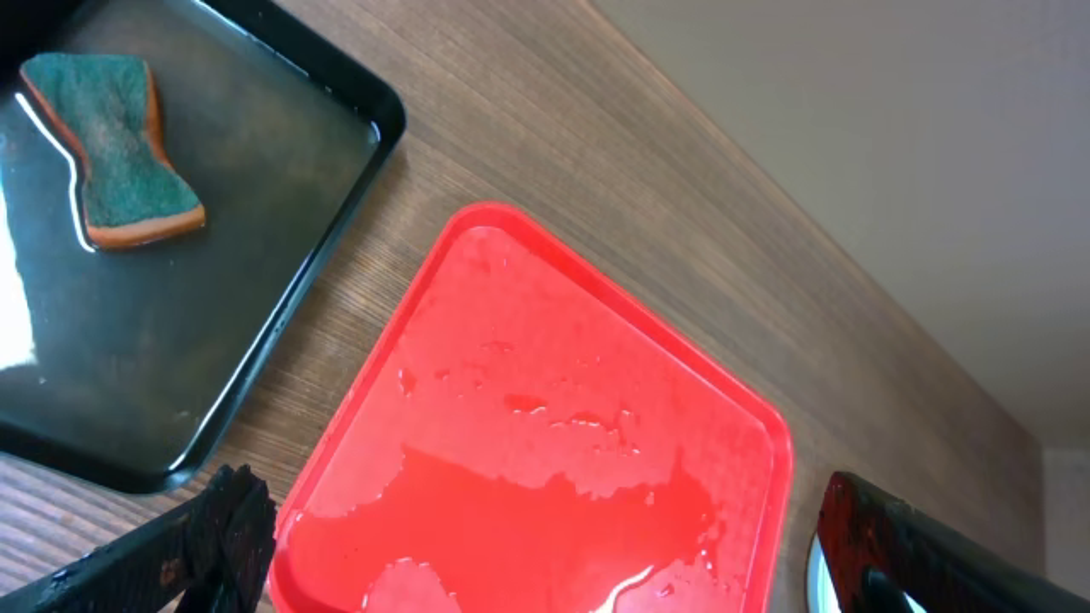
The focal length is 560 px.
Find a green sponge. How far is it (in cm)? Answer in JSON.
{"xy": [116, 152], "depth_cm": 27.5}
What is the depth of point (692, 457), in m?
0.488
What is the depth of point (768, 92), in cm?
53.6
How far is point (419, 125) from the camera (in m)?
0.409
